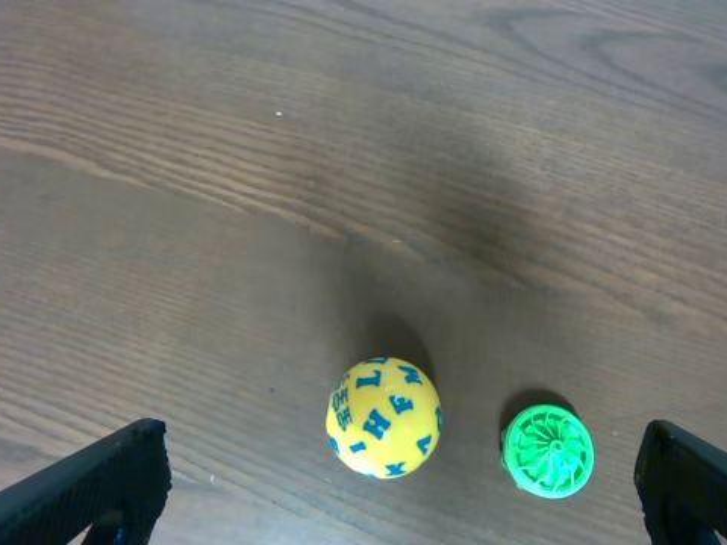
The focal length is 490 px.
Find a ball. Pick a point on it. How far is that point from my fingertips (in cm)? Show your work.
Where the fingertips would meet: pixel (391, 447), depth ≈ 9.5 cm
Ball: pixel (383, 418), depth ≈ 25.1 cm
Forward = object depth − fingertip depth = 25.1 − 9.5 = 15.6 cm
Right of the fingertips ≈ -0.5 cm
Down from the fingertips ≈ 4.0 cm
Total distance = √(forward² + right² + down²) = √(15.6² + (-0.5)² + 4.0²) = 16.1 cm
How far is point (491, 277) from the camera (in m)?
0.352
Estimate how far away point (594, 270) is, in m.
0.357
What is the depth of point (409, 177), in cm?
38.1
